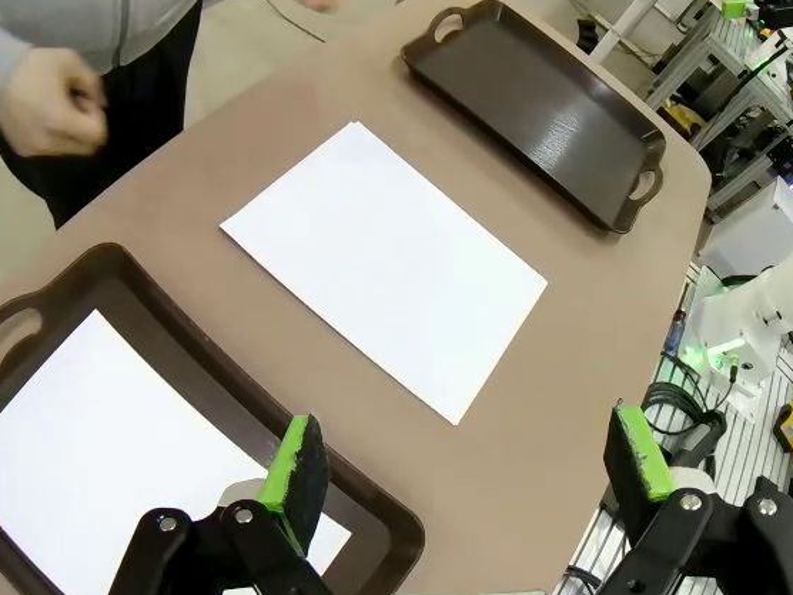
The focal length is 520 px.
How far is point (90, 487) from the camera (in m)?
0.313
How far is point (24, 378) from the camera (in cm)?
32.3
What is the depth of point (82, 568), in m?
0.277
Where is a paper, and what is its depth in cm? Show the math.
Location: (354, 230)
Edges: (286, 174), (500, 356)
Span in the image = sqrt((500 - 286)^2 + (356 - 174)^2) = 281 px
Real span ≈ 29.6 cm
Depth = focal length * real span / span in the image = 520 * 29.6 / 281 = 54.8 cm
